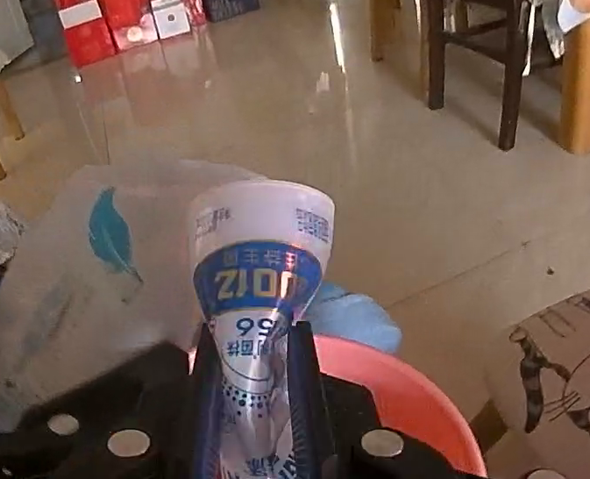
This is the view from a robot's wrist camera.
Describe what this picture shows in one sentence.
A black gripper holds a crumpled white-and-blue package upside down over a pink container, with a shiny tiled floor, wooden furniture legs and red boxes behind it.
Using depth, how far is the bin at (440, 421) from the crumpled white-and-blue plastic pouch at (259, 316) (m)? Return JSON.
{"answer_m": 0.184}
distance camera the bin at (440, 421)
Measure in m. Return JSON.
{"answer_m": 0.259}
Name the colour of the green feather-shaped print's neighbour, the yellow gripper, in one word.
Black
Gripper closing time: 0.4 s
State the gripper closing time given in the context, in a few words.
0.4 s
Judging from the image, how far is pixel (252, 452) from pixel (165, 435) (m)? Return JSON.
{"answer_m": 0.035}
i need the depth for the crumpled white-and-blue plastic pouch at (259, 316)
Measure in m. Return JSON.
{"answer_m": 0.114}
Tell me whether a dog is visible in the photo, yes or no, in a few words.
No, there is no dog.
